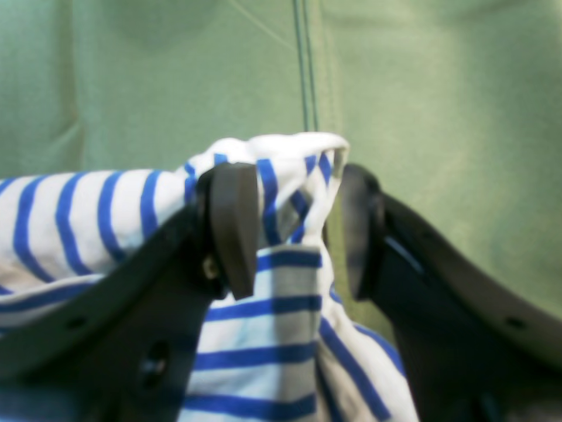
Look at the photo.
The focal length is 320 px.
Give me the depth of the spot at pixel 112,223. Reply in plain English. It's 13.3 centimeters away.
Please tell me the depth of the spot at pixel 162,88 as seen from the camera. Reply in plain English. It's roughly 18.8 centimeters from the lens.
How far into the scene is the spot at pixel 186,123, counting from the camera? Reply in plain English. About 18.4 centimeters from the camera.
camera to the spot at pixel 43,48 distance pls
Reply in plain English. Estimated at 19.3 centimeters.
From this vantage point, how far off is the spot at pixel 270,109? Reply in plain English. Roughly 18.6 centimeters.
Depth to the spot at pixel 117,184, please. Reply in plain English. That's 13.6 centimeters.
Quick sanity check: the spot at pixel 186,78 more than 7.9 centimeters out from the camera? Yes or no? yes
